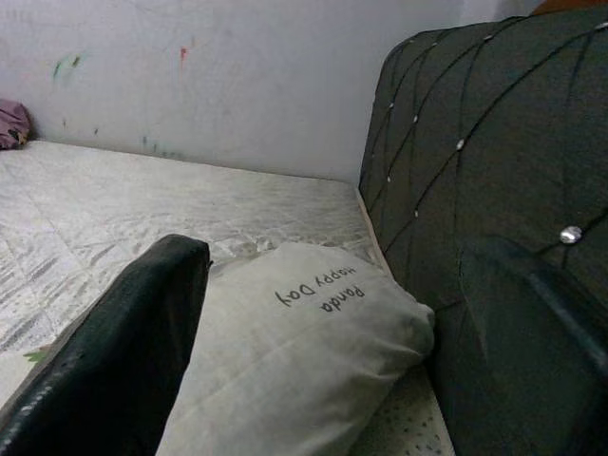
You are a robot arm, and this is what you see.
- Is point column 82, row 264 less than 40 cm out from the lens?
[A] Yes
[B] No
- B
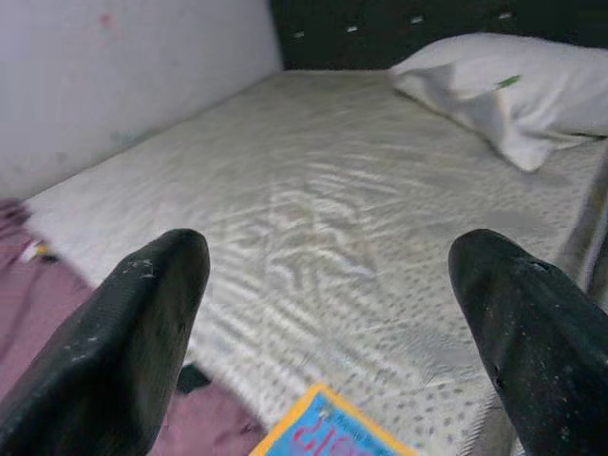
- Is point column 296, row 347 less than 20 cm out from the lens?
[A] No
[B] Yes
- A
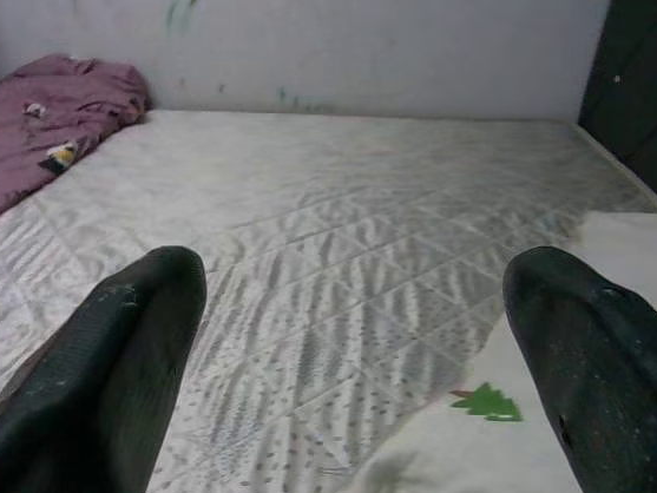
- Is point column 192, row 22 less than 60 cm out from the lens?
[A] No
[B] Yes
- A
